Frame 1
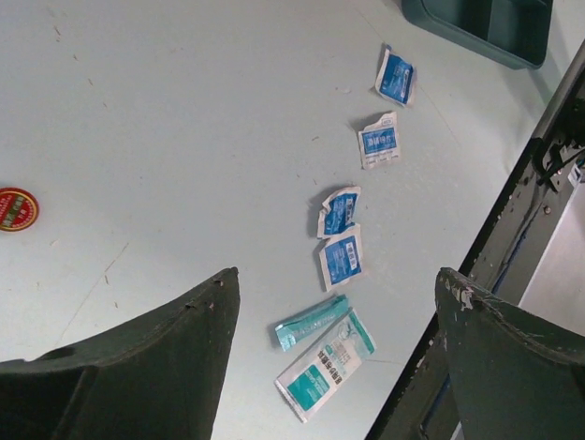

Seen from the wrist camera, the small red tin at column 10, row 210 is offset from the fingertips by 191 mm to the left.
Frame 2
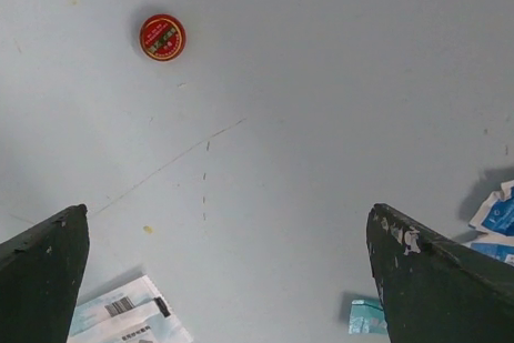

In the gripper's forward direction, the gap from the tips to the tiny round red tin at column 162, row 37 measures 143 mm.
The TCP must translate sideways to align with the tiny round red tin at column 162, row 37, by 37 mm to the left.
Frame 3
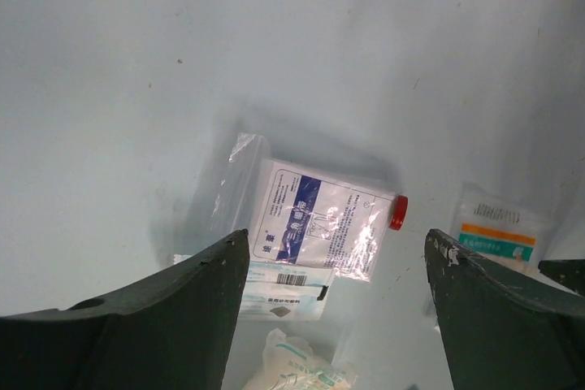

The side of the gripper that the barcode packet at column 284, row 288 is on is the left.
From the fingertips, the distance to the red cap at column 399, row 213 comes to 110 mm.
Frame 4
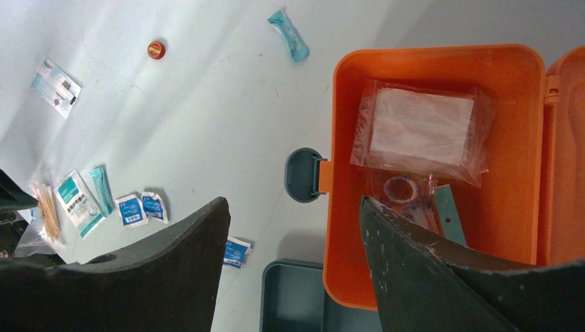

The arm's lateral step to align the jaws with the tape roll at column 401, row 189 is 121 mm to the right.
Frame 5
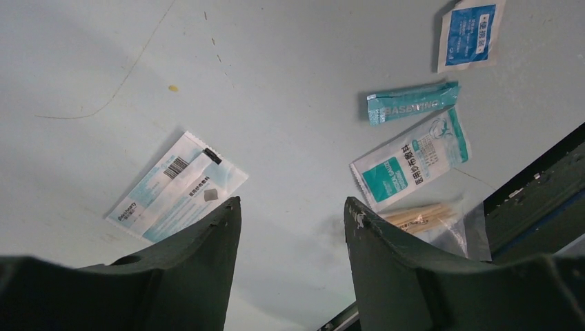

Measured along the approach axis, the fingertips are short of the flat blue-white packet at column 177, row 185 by 57 mm.
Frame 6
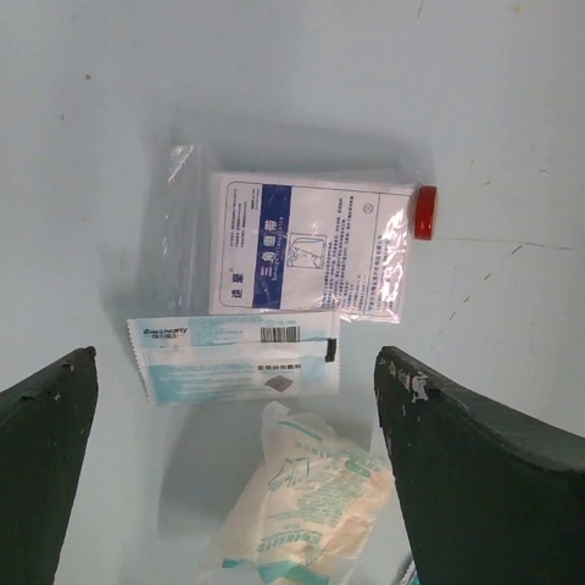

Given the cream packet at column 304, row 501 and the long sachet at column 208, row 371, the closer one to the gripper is the long sachet.
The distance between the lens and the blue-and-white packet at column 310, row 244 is 243 mm.
